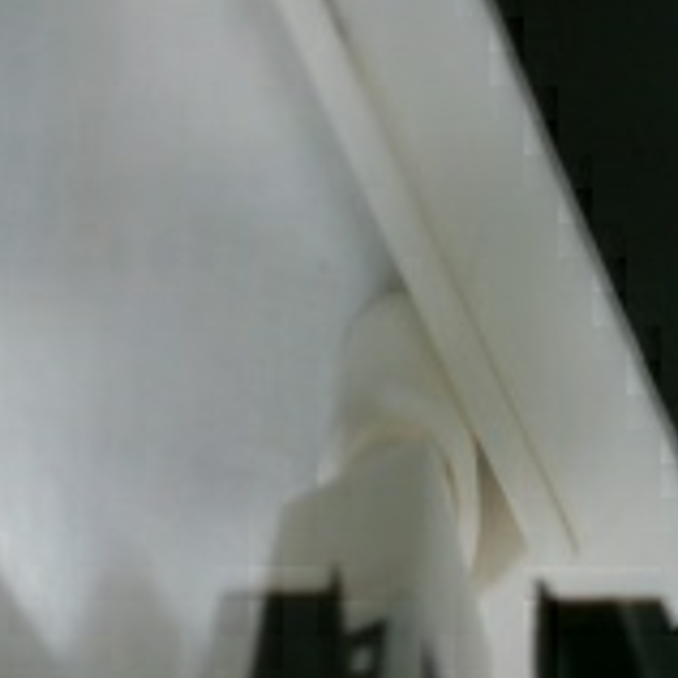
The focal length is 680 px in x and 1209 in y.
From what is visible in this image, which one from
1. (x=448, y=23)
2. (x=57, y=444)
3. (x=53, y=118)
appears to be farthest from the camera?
(x=57, y=444)

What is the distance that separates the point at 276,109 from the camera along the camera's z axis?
0.147 meters

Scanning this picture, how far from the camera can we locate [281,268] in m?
0.156

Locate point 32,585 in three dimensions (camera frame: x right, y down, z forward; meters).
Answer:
(-0.081, 0.036, 0.189)

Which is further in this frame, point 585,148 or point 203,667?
point 203,667

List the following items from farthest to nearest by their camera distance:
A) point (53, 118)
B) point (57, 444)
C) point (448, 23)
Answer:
point (57, 444) > point (53, 118) > point (448, 23)

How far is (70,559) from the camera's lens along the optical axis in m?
0.185

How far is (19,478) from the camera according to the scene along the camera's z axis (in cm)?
18.1

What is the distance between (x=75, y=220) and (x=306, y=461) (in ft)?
0.203

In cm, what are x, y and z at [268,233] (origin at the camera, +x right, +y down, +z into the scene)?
(-1.6, -1.3, 15.5)

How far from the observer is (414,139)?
0.118m

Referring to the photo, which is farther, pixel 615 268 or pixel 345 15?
pixel 615 268

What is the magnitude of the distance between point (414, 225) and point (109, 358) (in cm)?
8.4

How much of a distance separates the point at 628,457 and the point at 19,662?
0.163 metres

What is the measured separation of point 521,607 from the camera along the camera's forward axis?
0.451 ft

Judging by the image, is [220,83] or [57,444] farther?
[57,444]

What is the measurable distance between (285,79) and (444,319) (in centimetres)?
4.7

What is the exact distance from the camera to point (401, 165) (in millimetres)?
119

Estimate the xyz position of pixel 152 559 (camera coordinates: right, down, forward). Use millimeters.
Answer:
(-48, 32, 182)

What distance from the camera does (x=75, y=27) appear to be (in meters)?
0.149

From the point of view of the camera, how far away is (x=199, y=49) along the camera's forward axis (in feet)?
0.479
